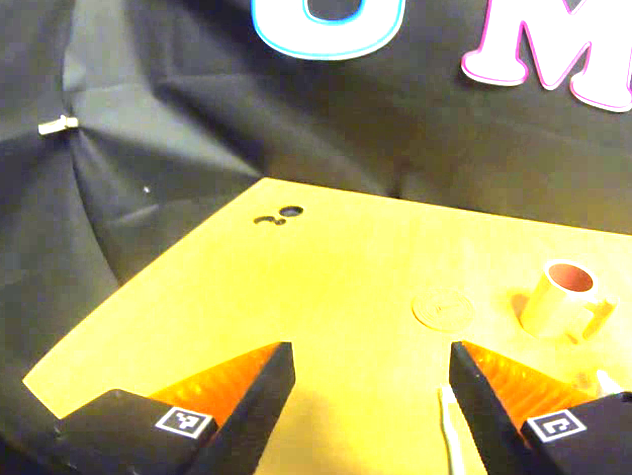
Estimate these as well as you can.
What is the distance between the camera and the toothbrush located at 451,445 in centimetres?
24.9 centimeters.
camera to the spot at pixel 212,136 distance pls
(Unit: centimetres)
69.8 centimeters.
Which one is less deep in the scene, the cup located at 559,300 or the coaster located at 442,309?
The cup.
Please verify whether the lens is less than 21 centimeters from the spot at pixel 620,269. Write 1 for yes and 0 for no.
0
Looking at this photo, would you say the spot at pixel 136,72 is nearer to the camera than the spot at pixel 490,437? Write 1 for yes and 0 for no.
0
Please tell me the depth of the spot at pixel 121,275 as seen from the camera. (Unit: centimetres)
71.1 centimeters.
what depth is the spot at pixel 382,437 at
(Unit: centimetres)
26.9 centimeters.
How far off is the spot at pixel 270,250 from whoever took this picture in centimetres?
55.3 centimeters.
